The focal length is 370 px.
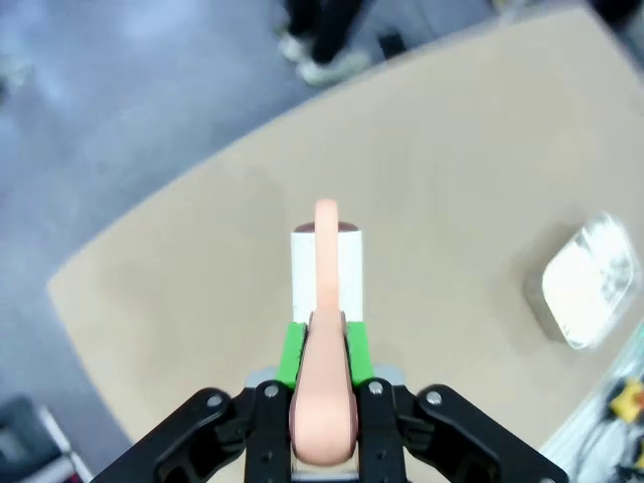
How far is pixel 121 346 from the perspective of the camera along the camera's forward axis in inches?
15.23

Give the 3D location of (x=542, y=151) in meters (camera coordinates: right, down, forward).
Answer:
(0.340, -0.147, 0.478)

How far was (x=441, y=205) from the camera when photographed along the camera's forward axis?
445mm

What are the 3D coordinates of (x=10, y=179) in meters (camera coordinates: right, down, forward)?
(-1.391, -0.302, 1.189)

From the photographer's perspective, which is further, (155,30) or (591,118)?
(155,30)

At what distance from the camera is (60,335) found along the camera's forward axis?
111.4cm

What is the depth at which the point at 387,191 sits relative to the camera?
17.38 inches

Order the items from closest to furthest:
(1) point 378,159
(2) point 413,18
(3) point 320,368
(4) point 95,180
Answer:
(3) point 320,368
(1) point 378,159
(4) point 95,180
(2) point 413,18

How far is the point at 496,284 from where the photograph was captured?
17.17 inches

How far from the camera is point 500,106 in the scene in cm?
48.2

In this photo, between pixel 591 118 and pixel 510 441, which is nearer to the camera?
pixel 510 441

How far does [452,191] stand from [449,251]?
0.078 m

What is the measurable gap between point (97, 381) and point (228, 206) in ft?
0.922

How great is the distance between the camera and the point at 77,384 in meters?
1.090

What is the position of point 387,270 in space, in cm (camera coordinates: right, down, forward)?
(7.8, 2.7, 42.7)

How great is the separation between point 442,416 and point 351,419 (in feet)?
0.087

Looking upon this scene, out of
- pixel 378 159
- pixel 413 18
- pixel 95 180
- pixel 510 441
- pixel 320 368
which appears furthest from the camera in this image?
pixel 413 18

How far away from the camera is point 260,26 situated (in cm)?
138.5

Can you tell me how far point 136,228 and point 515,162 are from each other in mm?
521

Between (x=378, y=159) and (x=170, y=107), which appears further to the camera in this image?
(x=170, y=107)

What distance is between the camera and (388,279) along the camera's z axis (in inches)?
16.73

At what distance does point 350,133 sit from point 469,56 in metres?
0.255

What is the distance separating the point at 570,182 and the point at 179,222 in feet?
1.860
